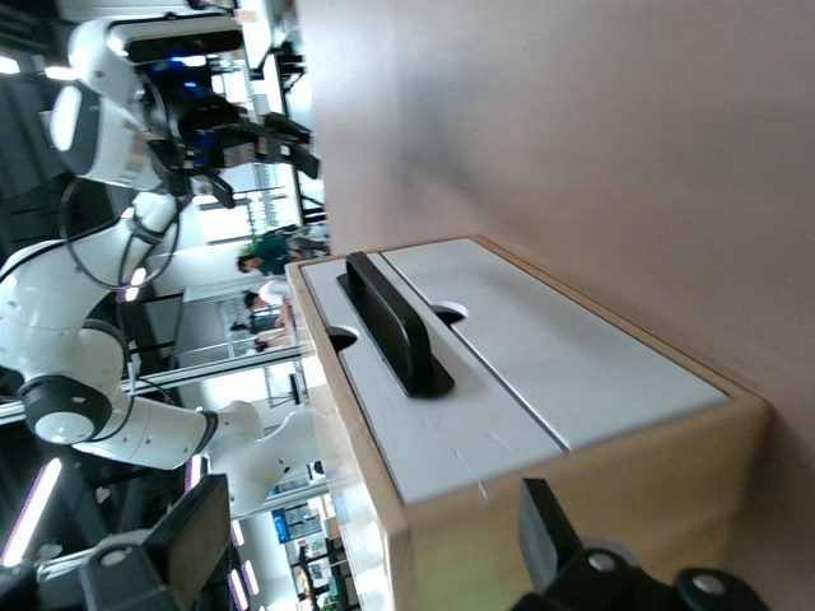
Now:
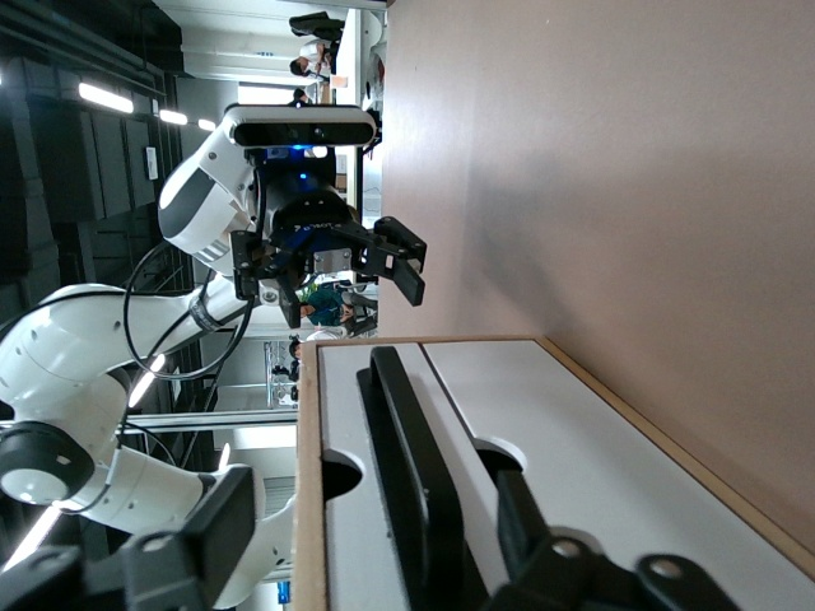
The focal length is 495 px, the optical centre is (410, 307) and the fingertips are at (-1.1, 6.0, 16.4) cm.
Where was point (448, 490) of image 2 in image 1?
[417, 319]
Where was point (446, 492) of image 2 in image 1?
[417, 321]
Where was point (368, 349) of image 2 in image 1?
[341, 260]
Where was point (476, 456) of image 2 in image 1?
[434, 314]
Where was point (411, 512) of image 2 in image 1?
[396, 344]
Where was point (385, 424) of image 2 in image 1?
[365, 305]
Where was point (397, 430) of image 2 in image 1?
[378, 298]
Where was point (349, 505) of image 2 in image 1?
[353, 352]
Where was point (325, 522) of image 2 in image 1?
[340, 362]
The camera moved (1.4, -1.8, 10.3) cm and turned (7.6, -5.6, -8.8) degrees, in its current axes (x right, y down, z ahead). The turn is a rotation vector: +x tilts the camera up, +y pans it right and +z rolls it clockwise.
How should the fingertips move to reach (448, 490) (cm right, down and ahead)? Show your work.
In image 1: (417, 319)
Lens distortion: small
Without the rotation = (417, 319) rotated by (-7.6, 5.6, 8.8) degrees = (459, 390)
Disparity in y = 390 - 490 = -100 px
Pixels from centre = 390 - 307 = 83 px
Depth = (focal length · move down - pixels from centre · move ahead) / disparity = (495 · (-1.8) - 83 · 10.3) / (-100) = (-891 - 854.9) / (-100) = -1745.9 / (-100) = 17.5 cm
Right of the camera = (x - centre x) · depth / focal length = (448 - 410) · 17.5 / 495 = 1.3 cm
Down from the camera = (y - centre y) · depth / focal length = (490 - 307) · 17.5 / 495 = 6.5 cm
Offset = (right, down, depth) - fingertips = (1.3, 6.5, 17.5) - (-1.1, 6.0, 16.4) = (2.4, 0.5, 1.1) cm
Would closing now pinch that exact spot? maybe
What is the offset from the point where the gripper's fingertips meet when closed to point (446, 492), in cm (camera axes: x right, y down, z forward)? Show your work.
In image 1: (417, 321)
Lens distortion: small
Without the rotation = (417, 321) rotated by (-7.6, 5.6, 8.8) degrees = (459, 392)
Disparity in y = 392 - 492 = -100 px
Pixels from centre = 392 - 307 = 85 px
Depth = (focal length · move down - pixels from centre · move ahead) / disparity = (495 · (-1.8) - 85 · 10.3) / (-100) = (-891 - 875.5) / (-100) = -1766.5 / (-100) = 17.7 cm
Right of the camera = (x - centre x) · depth / focal length = (446 - 410) · 17.7 / 495 = 1.3 cm
Down from the camera = (y - centre y) · depth / focal length = (492 - 307) · 17.7 / 495 = 6.6 cm
Offset = (right, down, depth) - fingertips = (1.3, 6.6, 17.7) - (-1.1, 6.0, 16.4) = (2.4, 0.6, 1.3) cm
Would closing now pinch that exact spot? maybe
